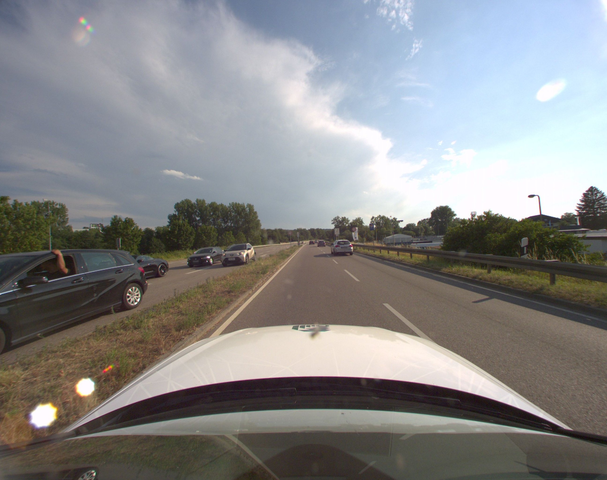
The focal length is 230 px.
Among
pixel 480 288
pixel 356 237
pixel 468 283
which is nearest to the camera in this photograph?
pixel 480 288

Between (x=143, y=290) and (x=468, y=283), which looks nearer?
(x=143, y=290)

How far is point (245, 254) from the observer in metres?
15.8

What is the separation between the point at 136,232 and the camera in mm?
42254

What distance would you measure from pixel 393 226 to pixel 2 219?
46830mm

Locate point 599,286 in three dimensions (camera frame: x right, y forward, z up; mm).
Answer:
(7919, 6160, -1292)

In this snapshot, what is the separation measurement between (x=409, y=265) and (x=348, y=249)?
8.48m

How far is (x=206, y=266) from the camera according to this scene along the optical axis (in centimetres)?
1769

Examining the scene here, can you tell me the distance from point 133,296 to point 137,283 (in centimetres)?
39

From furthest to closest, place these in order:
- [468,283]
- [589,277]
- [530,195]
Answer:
[530,195] > [468,283] > [589,277]

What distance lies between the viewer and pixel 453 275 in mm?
8379

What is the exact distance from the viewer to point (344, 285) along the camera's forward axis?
25.1 feet

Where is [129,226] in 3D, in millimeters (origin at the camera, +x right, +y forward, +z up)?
(-31692, 40372, 2200)

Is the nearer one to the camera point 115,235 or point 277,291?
point 277,291

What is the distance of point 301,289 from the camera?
7092 millimetres

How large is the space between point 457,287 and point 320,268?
6.74 metres

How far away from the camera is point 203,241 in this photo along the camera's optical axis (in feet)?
225

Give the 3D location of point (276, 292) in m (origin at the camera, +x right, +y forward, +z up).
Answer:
(-0.91, 6.73, -1.58)

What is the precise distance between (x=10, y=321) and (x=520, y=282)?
10.6 meters

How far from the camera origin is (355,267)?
40.9 feet

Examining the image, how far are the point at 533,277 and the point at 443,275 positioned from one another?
259 centimetres

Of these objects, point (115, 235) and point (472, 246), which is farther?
point (115, 235)

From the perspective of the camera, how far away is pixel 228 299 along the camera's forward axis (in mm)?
4962
